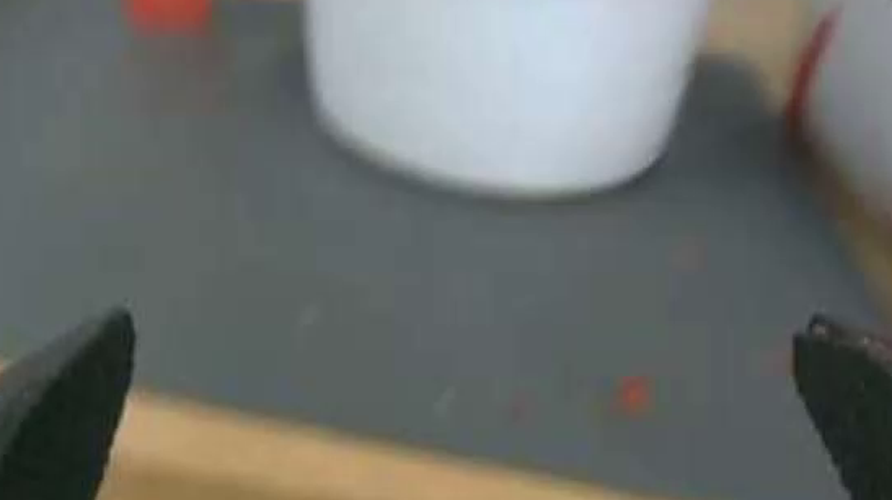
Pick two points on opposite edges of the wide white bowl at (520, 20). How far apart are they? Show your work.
True size: about 17.7 cm
Edges: (306, 0), (698, 37)
Apparent size = sqrt((698 - 306)^2 + (37 - 0)^2) = 394 px
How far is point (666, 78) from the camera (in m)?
0.35
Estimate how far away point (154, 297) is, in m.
0.28
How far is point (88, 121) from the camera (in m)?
0.39
